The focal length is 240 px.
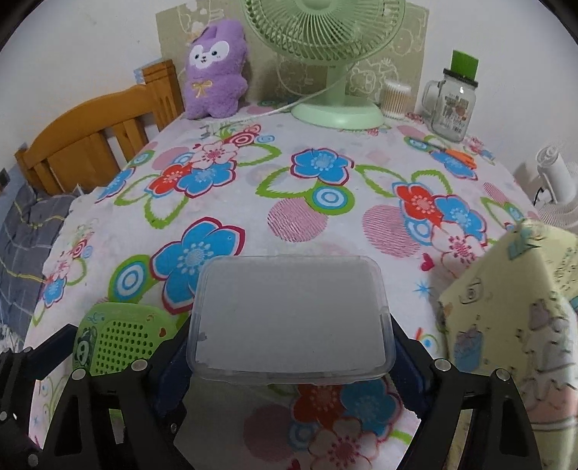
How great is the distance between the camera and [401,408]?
104mm

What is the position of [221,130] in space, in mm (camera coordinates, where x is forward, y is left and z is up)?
(365, 115, 180)

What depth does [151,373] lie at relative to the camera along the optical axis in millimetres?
62

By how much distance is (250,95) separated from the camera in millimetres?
478

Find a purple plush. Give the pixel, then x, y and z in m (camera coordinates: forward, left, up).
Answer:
(216, 71), at (0.352, 0.135, 0.311)

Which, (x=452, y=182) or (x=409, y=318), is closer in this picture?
(x=409, y=318)

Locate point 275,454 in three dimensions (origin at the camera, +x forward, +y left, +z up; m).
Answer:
(0.091, 0.009, -0.124)

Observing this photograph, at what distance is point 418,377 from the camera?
0.060m

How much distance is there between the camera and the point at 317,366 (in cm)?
7.7

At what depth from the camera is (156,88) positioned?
1.348ft

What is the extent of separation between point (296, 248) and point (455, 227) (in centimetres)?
17.1

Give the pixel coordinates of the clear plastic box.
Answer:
[291,319]

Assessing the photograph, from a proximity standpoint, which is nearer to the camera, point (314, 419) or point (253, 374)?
point (253, 374)

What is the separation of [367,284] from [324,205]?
5.35 inches

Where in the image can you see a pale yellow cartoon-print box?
(522, 323)

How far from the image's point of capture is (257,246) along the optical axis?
0.635 ft

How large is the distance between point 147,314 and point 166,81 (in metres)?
0.531

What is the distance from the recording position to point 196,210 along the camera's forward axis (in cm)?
22.8

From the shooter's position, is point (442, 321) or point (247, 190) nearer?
point (442, 321)

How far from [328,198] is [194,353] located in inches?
7.47
